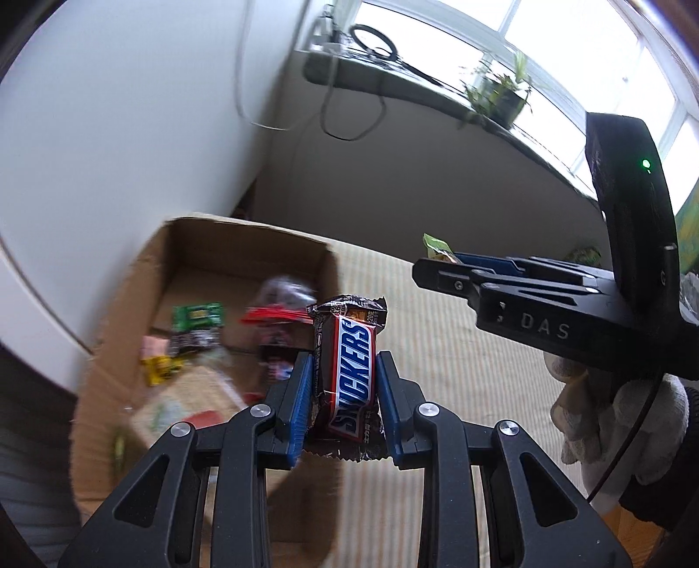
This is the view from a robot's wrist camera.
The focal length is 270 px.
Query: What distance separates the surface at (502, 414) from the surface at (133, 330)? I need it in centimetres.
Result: 40.2
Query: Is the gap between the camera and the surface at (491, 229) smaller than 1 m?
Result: Yes
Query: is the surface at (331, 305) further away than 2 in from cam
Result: Yes
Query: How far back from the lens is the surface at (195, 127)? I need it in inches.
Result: 9.6
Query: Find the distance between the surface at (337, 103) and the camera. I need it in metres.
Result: 0.508
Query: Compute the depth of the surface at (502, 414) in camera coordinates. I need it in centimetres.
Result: 25.8
